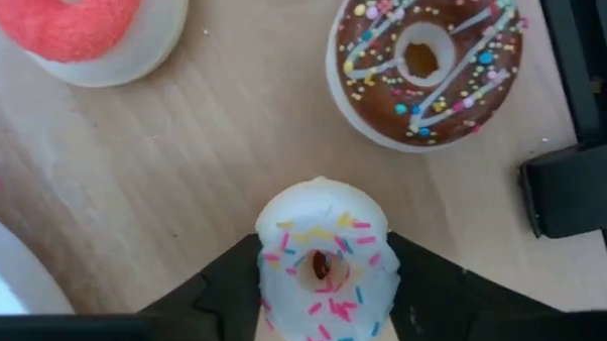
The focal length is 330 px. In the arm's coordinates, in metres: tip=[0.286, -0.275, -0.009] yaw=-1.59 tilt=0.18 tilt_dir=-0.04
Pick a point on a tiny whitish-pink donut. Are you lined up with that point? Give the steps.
Tiny whitish-pink donut: at (327, 269)
Spot straight below the gripper: (316, 239)
Gap right in the picture: about 0.002 m
Gap up in the picture: about -0.005 m
Picture right, in the arm's axes = (cos(yaw), sin(yaw)) = (cos(-1.59), sin(-1.59)) = (-0.019, -1.000)
Picture up, in the arm's axes = (-sin(yaw), cos(yaw)) = (1.000, -0.019)
Move = gap right * picture right + gap up * picture up = 0.002 * (-0.019, -1.000) + (-0.005) * (1.000, -0.019) = (-0.005, -0.002) m
Goal = tip + move = (0.286, -0.275) + (-0.005, -0.002) = (0.281, -0.277) m
Distance to move = sqrt((-0.005)^2 + (-0.002)^2) = 0.005 m
Lined up (within 0.02 m)? 0.005 < 0.02, so yes
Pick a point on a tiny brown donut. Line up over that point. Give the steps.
Tiny brown donut: at (426, 59)
Spot straight below the gripper: (316, 239)
Gap right in the picture: about 0.026 m
Gap up in the picture: about 0.056 m
Picture right, in the arm's axes = (cos(yaw), sin(yaw)) = (cos(-1.59), sin(-1.59)) = (-0.019, -1.000)
Picture up, in the arm's axes = (-sin(yaw), cos(yaw)) = (1.000, -0.019)
Move = gap right * picture right + gap up * picture up = 0.026 * (-0.019, -1.000) + 0.056 * (1.000, -0.019) = (0.056, -0.027) m
Goal = tip + move = (0.286, -0.275) + (0.056, -0.027) = (0.342, -0.302) m
Distance to move = sqrt(0.056^2 + (-0.027)^2) = 0.062 m
Already lined up (within 0.02 m)? 0.062 >= 0.02, so no
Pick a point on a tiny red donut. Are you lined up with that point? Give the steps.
Tiny red donut: at (74, 23)
Spot straight below the gripper: (316, 239)
Gap right in the picture: about -0.060 m
Gap up in the picture: about 0.062 m
Picture right, in the arm's axes = (cos(yaw), sin(yaw)) = (cos(-1.59), sin(-1.59)) = (-0.019, -1.000)
Picture up, in the arm's axes = (-sin(yaw), cos(yaw)) = (1.000, -0.019)
Move = gap right * picture right + gap up * picture up = -0.060 * (-0.019, -1.000) + 0.062 * (1.000, -0.019) = (0.063, 0.059) m
Goal = tip + move = (0.286, -0.275) + (0.063, 0.059) = (0.349, -0.216) m
Distance to move = sqrt(0.063^2 + 0.059^2) = 0.086 m
Lined up (within 0.02 m)? 0.086 >= 0.02, so no
